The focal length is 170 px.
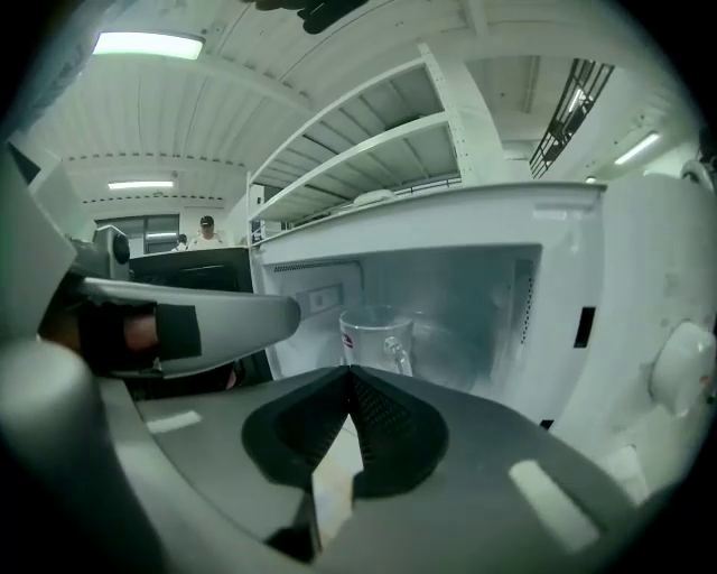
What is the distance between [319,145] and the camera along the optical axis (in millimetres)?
1117

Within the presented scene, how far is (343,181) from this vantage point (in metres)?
1.062

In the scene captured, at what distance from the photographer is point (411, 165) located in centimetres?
87.6

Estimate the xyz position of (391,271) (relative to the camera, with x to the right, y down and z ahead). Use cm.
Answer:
(8.0, -2.8, 38.7)

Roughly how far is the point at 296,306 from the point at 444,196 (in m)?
0.105

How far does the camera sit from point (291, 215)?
170.0 cm

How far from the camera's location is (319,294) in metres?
0.348

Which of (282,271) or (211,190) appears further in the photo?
(211,190)

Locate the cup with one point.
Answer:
[375, 335]

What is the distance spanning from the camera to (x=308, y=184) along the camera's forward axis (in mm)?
1050

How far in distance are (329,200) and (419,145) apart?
2.956 feet

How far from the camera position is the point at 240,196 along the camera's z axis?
339.2cm

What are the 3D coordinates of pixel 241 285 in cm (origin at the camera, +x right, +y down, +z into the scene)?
(-15.8, 0.2, 20.5)

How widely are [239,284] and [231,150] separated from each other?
3315 mm

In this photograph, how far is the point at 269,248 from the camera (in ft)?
0.652

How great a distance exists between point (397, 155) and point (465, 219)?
3.188ft

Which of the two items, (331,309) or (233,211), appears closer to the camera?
(331,309)

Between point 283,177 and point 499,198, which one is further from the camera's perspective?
point 283,177
